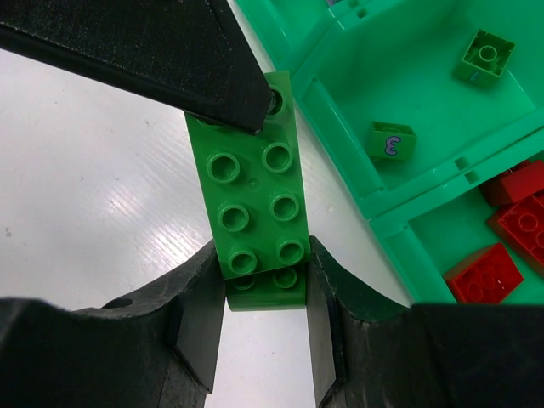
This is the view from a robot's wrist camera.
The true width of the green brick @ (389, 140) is 3.3 centimetres.
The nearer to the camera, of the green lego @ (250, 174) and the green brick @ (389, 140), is the green lego.
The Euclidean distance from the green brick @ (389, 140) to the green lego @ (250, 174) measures 16.1 centimetres.
